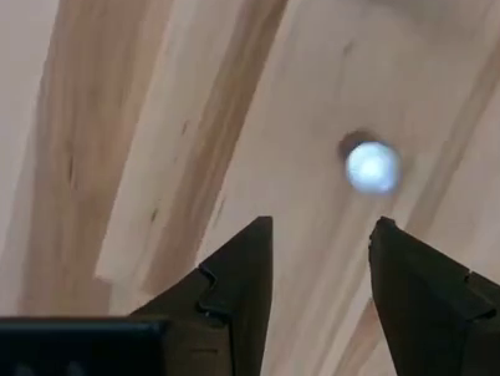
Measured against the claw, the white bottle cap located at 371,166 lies right.
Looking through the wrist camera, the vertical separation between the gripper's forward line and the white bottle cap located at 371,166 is 0.8 centimetres up.
